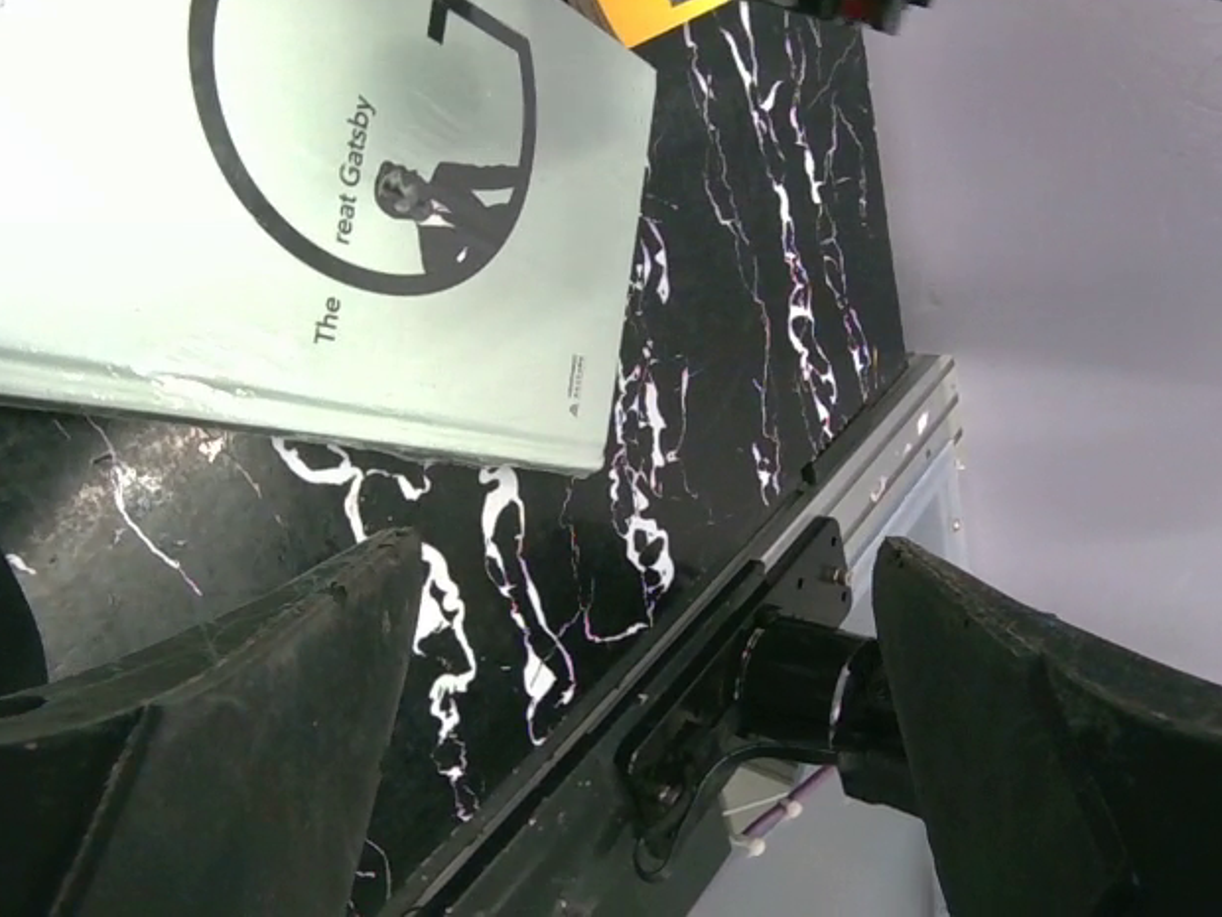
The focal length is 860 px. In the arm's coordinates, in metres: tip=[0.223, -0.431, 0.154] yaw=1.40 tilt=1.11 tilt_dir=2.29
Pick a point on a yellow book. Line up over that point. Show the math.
Yellow book: at (633, 20)
Where the gripper would land: (256, 482)
Offset right in the picture ~ 0.137 m
Offset up in the picture ~ 0.157 m
Picture right, in the arm's axes = (cos(yaw), sin(yaw)) = (cos(1.40), sin(1.40)) = (0.170, 0.985)
Picture up, in the arm's axes = (-sin(yaw), cos(yaw)) = (-0.985, 0.170)
Move = offset right * picture right + offset up * picture up = 0.137 * (0.170, 0.985) + 0.157 * (-0.985, 0.170) = (-0.131, 0.162) m
New position = tip + move = (0.223, -0.431) + (-0.131, 0.162) = (0.092, -0.269) m
Length of the move = sqrt((-0.131)**2 + 0.162**2) = 0.208 m
Already lined up (within 0.02 m)? 0.208 >= 0.02, so no
